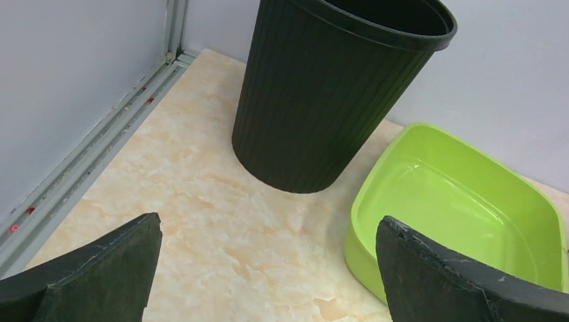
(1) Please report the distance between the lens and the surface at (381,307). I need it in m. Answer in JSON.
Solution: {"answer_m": 0.471}
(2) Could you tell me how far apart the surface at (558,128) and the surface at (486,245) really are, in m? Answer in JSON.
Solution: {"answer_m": 0.306}
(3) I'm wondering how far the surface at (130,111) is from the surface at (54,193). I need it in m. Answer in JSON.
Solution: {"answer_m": 0.189}
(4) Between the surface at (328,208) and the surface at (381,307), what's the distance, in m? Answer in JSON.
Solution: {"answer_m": 0.156}
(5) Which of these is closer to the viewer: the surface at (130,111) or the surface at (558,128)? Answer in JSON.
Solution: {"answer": "surface at (130,111)"}
